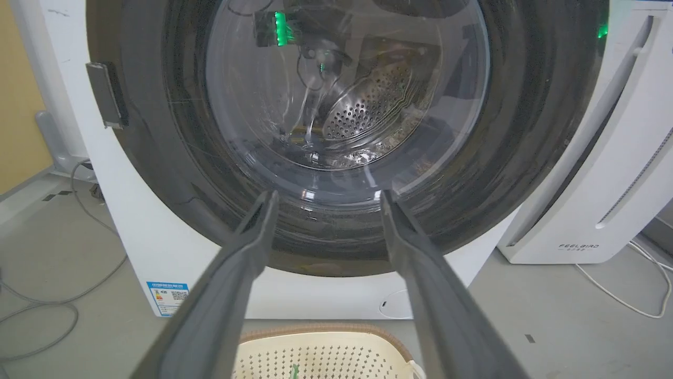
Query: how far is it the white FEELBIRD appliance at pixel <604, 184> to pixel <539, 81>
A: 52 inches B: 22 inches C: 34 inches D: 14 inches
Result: B
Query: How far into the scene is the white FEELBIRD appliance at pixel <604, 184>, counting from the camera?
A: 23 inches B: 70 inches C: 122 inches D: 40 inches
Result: A
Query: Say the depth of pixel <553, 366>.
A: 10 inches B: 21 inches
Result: B
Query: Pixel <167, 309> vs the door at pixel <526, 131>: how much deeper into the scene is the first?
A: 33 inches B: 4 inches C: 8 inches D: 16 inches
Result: C
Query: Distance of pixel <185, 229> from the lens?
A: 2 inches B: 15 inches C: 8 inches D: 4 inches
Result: B
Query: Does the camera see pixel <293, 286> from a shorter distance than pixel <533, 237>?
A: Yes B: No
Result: A
